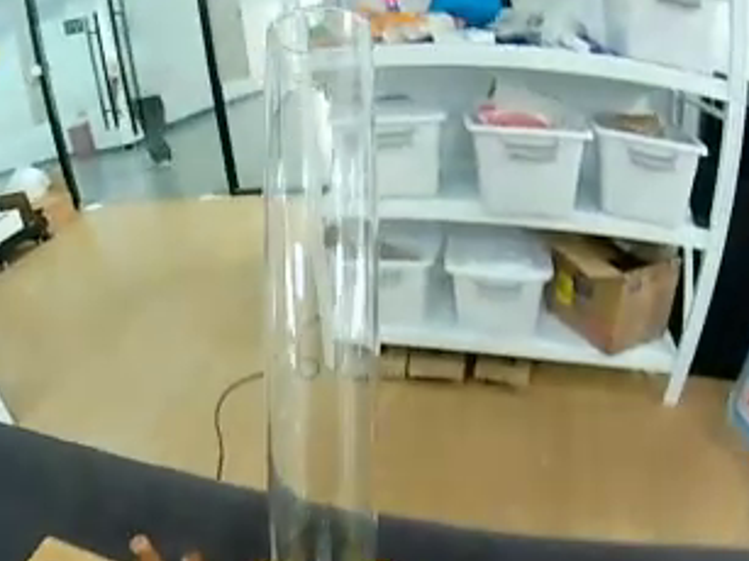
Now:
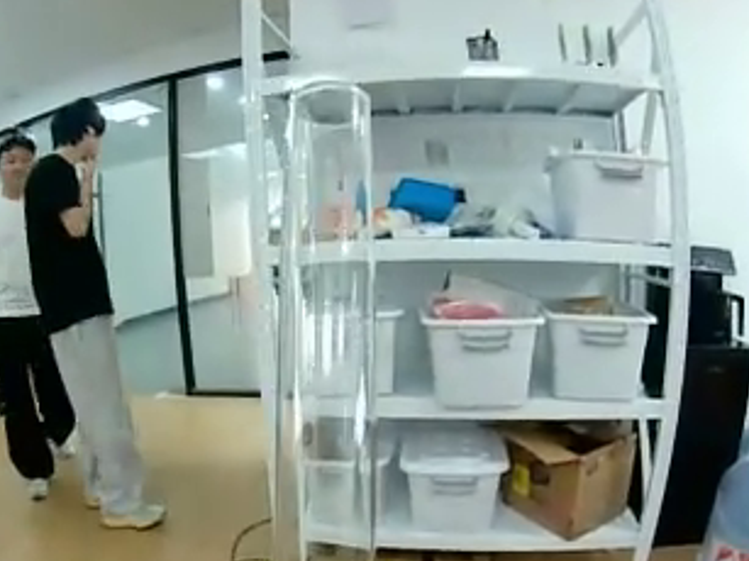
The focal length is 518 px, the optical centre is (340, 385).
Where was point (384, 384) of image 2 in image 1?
[428, 185]
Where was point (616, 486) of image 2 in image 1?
[657, 308]
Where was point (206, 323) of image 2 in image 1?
[244, 121]
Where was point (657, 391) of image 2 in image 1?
[704, 221]
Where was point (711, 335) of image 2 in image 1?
out of view
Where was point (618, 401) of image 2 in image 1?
[664, 224]
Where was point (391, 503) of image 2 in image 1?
[436, 304]
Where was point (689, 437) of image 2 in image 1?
[732, 273]
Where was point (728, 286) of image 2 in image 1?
out of view
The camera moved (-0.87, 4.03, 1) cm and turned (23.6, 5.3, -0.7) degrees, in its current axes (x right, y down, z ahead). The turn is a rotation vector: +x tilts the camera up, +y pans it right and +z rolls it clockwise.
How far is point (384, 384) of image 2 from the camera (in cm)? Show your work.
Same point in image 1: (428, 185)
Lens distortion: too large to triangulate
Estimated depth ≈ 139.4 cm
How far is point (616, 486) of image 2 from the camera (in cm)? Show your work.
Same point in image 1: (657, 308)
Lens distortion: too large to triangulate
Estimated depth ≈ 138.6 cm
